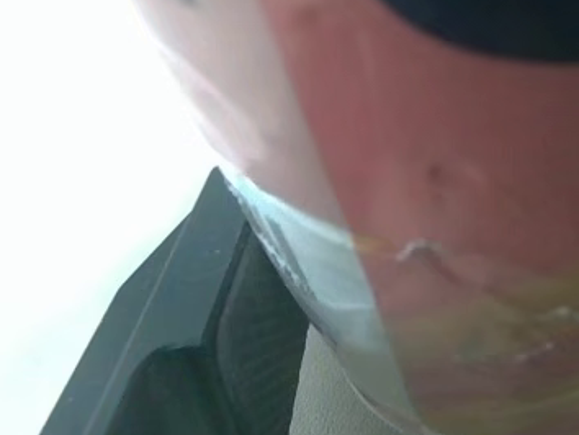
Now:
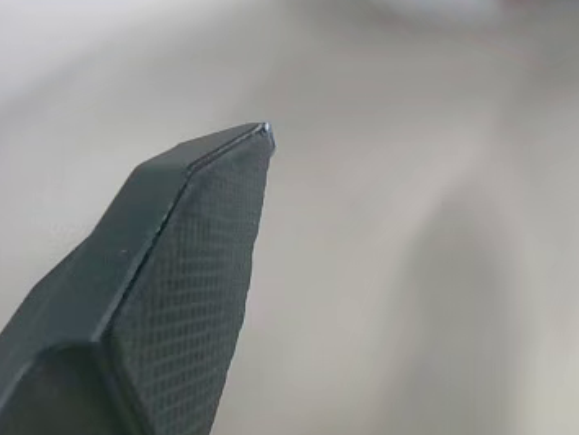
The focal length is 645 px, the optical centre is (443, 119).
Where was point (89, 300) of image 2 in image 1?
on the gripper
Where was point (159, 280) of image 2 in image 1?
on the gripper
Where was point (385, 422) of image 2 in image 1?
out of view
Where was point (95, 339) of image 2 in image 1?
on the gripper
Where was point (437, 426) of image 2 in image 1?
out of view
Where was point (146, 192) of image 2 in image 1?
on the gripper
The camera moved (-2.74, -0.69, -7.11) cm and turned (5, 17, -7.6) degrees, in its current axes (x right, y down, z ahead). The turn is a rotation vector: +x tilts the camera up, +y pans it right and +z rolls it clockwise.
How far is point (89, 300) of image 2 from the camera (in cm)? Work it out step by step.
In image 1: it moves with the camera, so can't triangulate
Depth ≈ 5.8 cm
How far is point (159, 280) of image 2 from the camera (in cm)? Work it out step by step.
In image 1: it moves with the camera, so can't triangulate
Depth ≈ 6.3 cm
